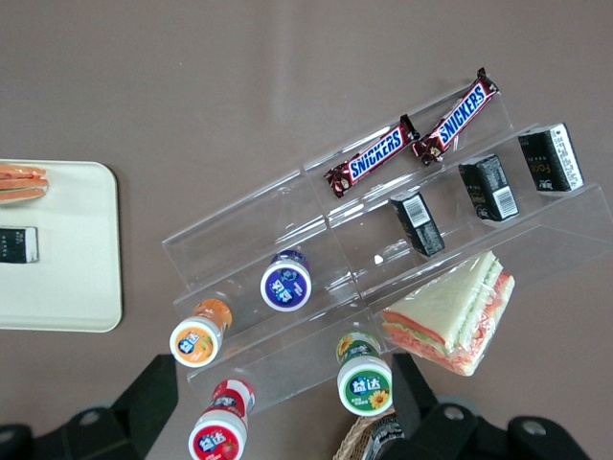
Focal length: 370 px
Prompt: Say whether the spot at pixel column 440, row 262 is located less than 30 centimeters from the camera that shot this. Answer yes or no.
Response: no

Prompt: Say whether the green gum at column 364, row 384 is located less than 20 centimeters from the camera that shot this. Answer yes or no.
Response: no

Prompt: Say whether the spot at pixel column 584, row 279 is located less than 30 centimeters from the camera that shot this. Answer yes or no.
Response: no

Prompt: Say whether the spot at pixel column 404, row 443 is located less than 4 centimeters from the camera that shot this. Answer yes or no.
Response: no

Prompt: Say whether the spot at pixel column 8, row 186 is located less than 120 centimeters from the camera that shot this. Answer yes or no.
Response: yes

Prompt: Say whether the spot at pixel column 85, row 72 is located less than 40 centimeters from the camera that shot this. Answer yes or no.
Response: no

